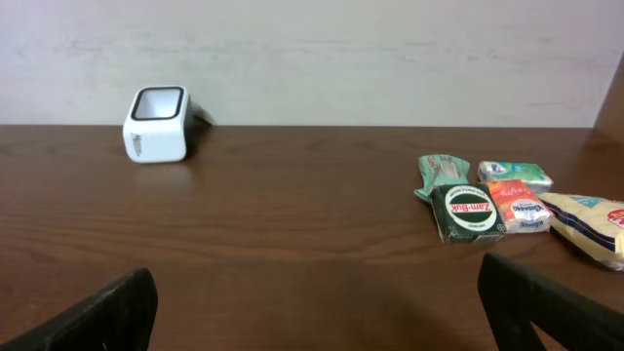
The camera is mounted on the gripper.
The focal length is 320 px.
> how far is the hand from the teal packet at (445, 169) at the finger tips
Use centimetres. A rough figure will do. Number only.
37
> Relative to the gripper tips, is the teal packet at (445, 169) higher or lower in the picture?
higher
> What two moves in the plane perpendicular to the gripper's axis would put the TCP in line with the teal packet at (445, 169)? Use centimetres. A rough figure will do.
right by 18, down by 10
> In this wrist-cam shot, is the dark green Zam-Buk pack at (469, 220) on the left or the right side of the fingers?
right
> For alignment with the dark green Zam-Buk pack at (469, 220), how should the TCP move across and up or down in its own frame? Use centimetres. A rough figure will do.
right by 17, down by 11
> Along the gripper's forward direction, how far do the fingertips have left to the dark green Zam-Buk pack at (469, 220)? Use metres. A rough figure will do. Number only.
0.21
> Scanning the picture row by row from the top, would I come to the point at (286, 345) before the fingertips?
no
